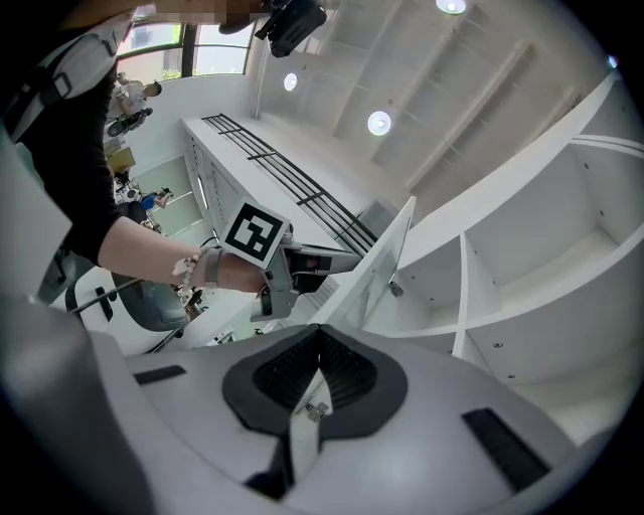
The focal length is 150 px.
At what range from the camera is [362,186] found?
3426 millimetres

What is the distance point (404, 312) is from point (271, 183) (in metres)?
2.430

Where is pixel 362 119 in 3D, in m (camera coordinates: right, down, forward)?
(0.963, -3.232, 2.930)

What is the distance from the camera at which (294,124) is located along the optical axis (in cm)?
370.4

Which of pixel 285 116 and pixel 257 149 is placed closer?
pixel 257 149

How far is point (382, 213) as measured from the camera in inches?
135.69

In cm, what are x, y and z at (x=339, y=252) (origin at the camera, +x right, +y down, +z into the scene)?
(2.4, 0.0, 21.5)

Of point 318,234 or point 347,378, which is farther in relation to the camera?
point 318,234

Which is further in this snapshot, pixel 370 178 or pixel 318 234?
pixel 370 178

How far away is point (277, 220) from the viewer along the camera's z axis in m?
0.166

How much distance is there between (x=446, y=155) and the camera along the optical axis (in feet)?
8.459

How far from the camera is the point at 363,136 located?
3.210 meters

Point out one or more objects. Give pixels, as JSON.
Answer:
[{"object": "door", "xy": [378, 267]}]

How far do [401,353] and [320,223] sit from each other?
2423 millimetres

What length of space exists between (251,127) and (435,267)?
528.7cm

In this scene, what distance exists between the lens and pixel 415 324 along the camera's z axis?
1.564 ft

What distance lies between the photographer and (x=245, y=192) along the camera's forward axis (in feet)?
6.897

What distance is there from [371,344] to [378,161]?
15.035 feet
